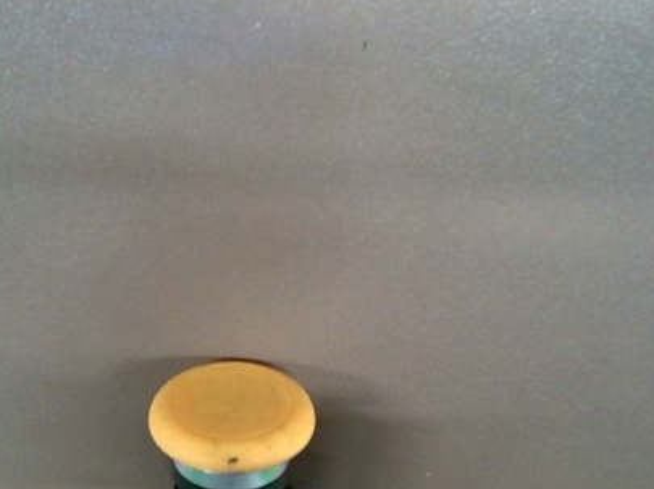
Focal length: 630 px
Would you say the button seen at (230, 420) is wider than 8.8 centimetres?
no
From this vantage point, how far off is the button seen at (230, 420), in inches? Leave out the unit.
5.6
